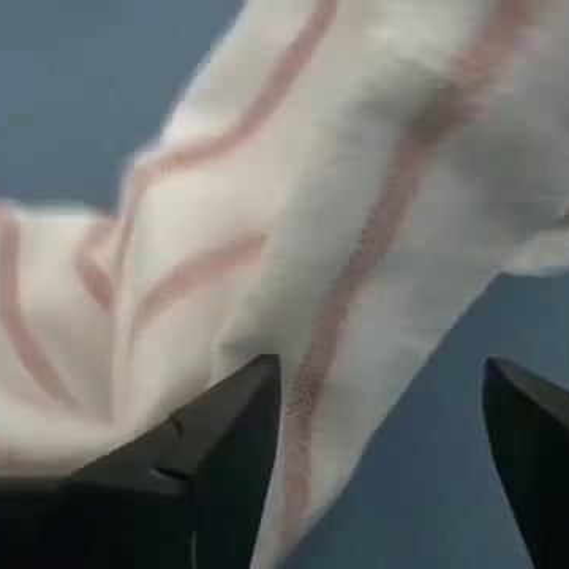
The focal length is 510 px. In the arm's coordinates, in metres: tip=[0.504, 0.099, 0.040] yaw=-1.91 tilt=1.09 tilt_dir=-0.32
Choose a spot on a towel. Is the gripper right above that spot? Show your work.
Towel: pixel (353, 237)
Spot straight below the gripper: (381, 466)
Offset right in the image: about -0.007 m
Offset up in the image: about 0.019 m
Image right, in the arm's axes = (cos(yaw), sin(yaw)) = (cos(-1.91), sin(-1.91)) = (-0.333, -0.943)
Image up, in the arm's axes = (-sin(yaw), cos(yaw)) = (0.943, -0.333)
Move = offset right * image right + offset up * image up = -0.007 * (-0.333, -0.943) + 0.019 * (0.943, -0.333) = (0.020, 0.000) m
New position = tip + move = (0.504, 0.099) + (0.020, 0.000) = (0.524, 0.099) m
Distance to move = sqrt(0.020^2 + 0.000^2) = 0.02000 m
Lined up (within 0.02 m)? 0.02000 >= 0.02, so no
